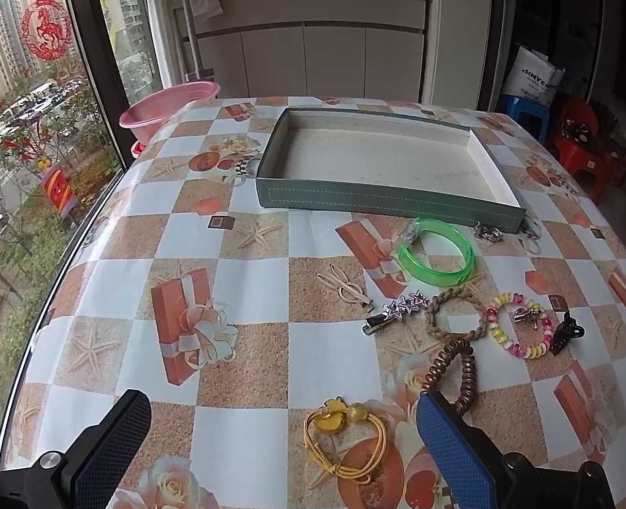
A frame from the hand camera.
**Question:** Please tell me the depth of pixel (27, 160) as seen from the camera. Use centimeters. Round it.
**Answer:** Roughly 61 centimeters

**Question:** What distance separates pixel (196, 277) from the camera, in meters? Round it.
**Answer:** Roughly 0.26 meters

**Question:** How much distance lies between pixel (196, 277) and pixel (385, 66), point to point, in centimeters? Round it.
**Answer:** Roughly 154 centimeters

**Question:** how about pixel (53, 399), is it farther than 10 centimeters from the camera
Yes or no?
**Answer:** Yes

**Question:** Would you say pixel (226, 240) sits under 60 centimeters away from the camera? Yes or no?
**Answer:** Yes

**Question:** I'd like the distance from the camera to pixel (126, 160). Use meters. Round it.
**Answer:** Roughly 1.15 meters

